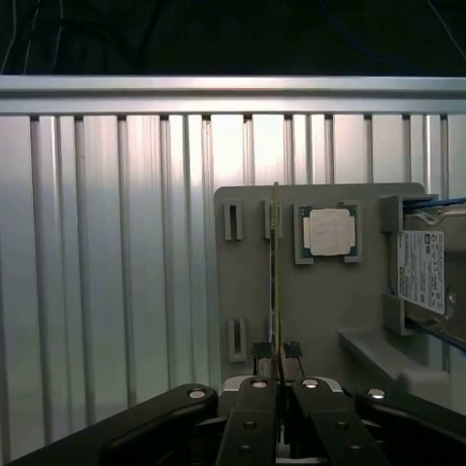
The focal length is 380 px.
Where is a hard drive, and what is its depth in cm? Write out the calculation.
Location: (453, 269)
Edge pixels: (460, 204), (462, 349)
Apparent size = sqrt((462 - 460)^2 + (349 - 204)^2) = 145 px
Physical size: about 10.0 cm
Depth = focal length * physical size / apparent size = 380 * 10.0 / 145 = 26.2 cm
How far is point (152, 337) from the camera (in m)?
0.367
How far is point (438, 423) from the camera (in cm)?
8.5
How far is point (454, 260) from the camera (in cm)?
26.5
